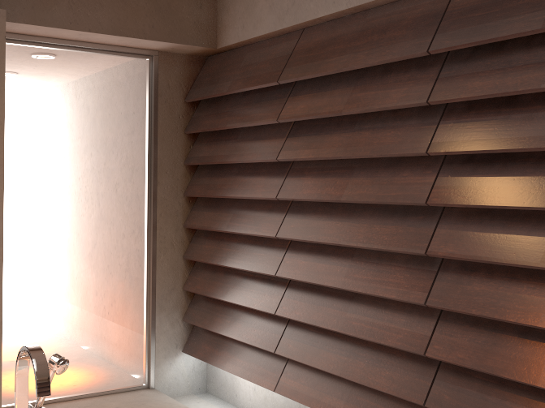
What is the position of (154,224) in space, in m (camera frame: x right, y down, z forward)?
(-0.70, 0.12, 4.24)

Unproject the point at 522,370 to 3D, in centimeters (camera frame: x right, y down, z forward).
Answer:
(82, 54, 240)

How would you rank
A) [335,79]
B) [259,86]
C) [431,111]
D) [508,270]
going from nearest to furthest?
[508,270], [431,111], [335,79], [259,86]

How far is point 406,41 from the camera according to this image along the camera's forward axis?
2840 mm

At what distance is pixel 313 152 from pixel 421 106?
60 centimetres

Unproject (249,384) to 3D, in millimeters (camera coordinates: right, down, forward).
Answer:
(-128, 1009, 4059)

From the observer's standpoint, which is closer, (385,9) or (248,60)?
(385,9)

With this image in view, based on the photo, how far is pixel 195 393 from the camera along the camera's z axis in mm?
4420

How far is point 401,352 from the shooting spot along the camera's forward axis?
116 inches

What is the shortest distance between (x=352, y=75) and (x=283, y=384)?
1.51 m

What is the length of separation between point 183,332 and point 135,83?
4.98 feet

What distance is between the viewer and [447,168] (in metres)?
2.73

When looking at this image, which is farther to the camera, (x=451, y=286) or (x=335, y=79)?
(x=335, y=79)

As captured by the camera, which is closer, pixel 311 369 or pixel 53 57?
pixel 311 369

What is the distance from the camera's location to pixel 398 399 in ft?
9.71

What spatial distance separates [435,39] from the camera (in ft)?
8.86

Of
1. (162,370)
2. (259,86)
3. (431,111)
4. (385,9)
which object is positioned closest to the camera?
(431,111)

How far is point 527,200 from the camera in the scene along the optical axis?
93.1 inches

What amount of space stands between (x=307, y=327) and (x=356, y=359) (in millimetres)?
403

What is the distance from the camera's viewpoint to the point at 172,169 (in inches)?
169

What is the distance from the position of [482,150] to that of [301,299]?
1.28m

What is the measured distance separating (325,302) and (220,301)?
3.29 feet

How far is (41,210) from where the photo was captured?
153 inches
